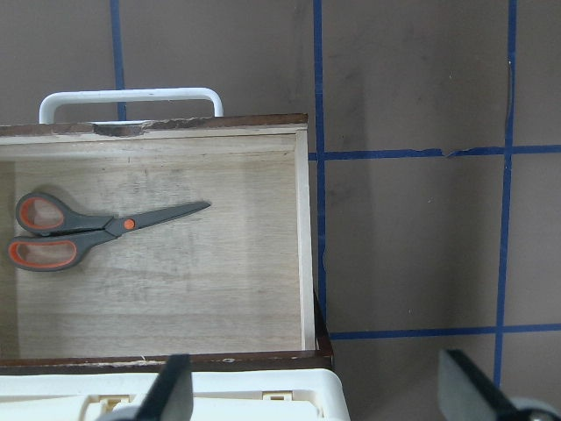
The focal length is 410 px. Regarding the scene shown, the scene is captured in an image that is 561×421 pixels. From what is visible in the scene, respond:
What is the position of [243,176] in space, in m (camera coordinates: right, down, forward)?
(-0.042, -0.031, 0.403)

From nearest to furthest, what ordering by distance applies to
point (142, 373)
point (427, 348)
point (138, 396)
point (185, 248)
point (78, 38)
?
point (138, 396) < point (142, 373) < point (185, 248) < point (78, 38) < point (427, 348)

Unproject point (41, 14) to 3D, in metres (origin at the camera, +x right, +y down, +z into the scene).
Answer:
(-0.291, -0.231, 0.480)

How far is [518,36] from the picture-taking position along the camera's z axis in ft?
1.610

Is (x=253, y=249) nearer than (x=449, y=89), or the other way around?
(x=253, y=249)

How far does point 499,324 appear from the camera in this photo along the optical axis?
539 mm

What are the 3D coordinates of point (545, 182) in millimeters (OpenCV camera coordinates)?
(331, -32, 515)

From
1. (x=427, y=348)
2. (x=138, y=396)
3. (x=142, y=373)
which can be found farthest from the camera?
(x=427, y=348)

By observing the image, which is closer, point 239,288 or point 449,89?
point 239,288

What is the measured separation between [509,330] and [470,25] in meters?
0.395

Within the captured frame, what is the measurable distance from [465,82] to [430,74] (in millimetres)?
45

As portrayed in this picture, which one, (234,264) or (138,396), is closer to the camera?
(138,396)

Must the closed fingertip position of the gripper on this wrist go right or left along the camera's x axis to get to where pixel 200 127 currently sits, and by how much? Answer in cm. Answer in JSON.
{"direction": "left", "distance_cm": 8.1}

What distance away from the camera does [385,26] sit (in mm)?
487

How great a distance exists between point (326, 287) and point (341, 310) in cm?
3.7

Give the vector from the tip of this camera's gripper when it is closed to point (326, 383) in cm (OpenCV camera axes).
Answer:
(2.0, 7.1, 14.2)

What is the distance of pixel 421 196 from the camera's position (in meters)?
0.515

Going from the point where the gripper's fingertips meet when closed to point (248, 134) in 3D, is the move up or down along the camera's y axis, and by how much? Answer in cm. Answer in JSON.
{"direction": "up", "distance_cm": 12.5}

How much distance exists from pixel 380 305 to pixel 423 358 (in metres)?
0.096

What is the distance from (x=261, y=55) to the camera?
0.490 meters

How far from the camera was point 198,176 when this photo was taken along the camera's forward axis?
0.404 meters

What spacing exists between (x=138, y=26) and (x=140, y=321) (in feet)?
1.119

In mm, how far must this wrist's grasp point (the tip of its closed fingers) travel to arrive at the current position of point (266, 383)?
167

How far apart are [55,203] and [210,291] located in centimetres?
17.6

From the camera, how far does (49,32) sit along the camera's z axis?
1.586 ft

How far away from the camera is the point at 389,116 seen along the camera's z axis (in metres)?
0.502

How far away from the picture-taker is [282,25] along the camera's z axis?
48.6cm
